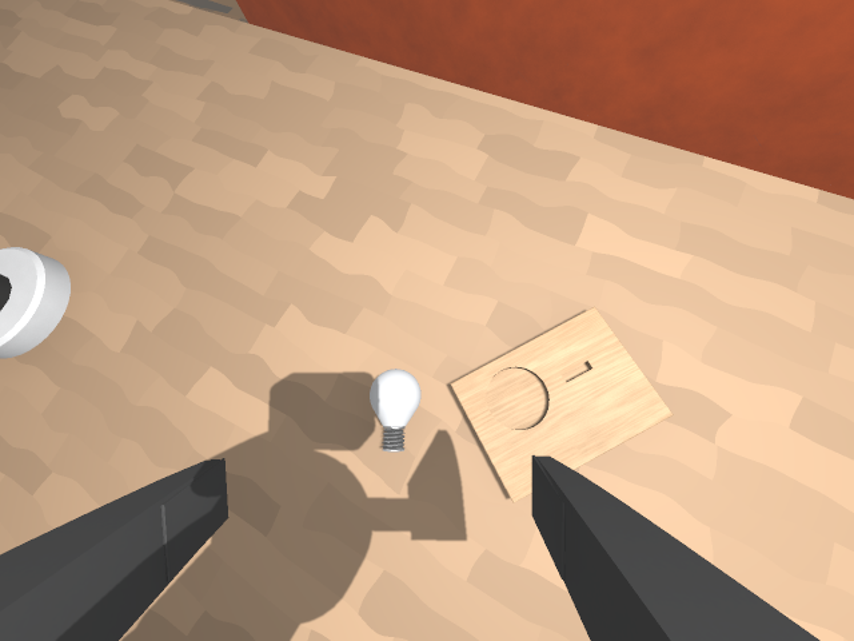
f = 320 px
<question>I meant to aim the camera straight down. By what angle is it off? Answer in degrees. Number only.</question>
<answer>17</answer>
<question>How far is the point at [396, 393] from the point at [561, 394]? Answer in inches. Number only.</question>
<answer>4</answer>
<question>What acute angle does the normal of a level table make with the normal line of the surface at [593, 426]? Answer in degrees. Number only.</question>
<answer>0</answer>
